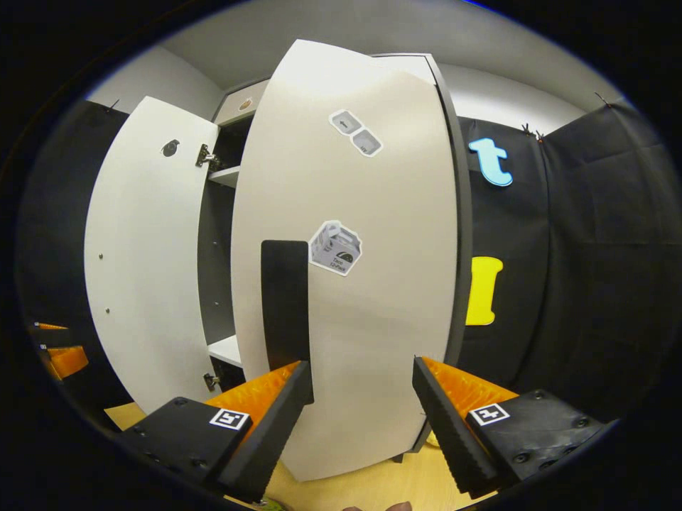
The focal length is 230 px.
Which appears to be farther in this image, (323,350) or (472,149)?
(472,149)

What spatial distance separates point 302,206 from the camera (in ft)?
0.892

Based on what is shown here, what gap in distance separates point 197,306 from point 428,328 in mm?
449

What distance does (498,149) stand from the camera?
2.519 ft

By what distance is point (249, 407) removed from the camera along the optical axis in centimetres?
7.8

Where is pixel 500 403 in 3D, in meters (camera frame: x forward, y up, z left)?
(0.057, -0.070, -0.065)

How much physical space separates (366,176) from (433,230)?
110 millimetres

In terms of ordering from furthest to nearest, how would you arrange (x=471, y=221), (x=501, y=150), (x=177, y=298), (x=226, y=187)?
(x=501, y=150) → (x=226, y=187) → (x=177, y=298) → (x=471, y=221)

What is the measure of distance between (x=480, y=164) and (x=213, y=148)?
0.989 meters

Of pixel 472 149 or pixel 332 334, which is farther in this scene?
pixel 472 149

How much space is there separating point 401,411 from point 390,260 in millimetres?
263

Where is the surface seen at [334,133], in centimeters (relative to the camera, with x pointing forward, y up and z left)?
(26.7, 18.8, 1.2)

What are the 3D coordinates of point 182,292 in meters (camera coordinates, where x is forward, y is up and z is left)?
(0.376, -0.081, 0.324)

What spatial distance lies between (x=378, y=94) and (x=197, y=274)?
51.4cm

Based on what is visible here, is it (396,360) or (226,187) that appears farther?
(226,187)

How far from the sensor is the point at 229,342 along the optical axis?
48.8 cm

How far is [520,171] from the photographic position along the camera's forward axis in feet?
2.451

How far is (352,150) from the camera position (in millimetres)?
263

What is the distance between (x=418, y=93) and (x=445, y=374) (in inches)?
15.62

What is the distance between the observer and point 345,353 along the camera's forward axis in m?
0.267

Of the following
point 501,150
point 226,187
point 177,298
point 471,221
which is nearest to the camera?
point 471,221

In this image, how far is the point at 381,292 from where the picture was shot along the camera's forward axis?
0.852 ft

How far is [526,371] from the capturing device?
0.680m
